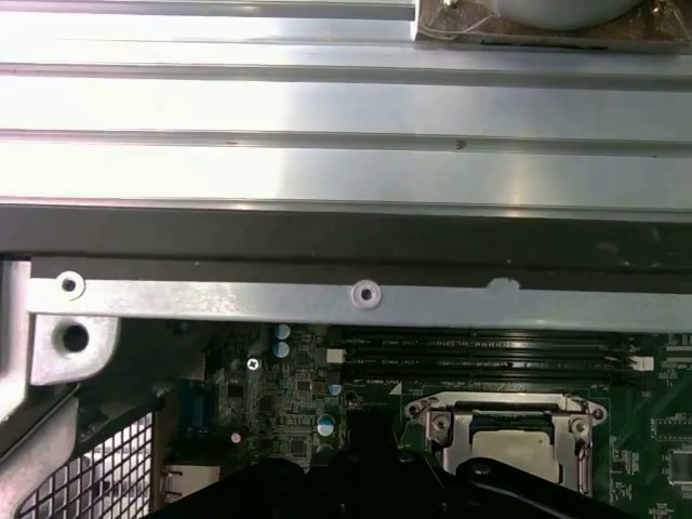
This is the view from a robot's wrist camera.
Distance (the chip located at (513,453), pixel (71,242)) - 0.210 meters
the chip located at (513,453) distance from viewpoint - 0.207 meters
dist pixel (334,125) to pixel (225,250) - 0.196 meters
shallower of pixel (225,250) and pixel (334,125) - pixel (225,250)
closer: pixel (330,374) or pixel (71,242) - pixel (71,242)
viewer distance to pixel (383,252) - 0.071 meters
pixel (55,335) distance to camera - 0.074 meters
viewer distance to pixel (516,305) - 0.072 meters
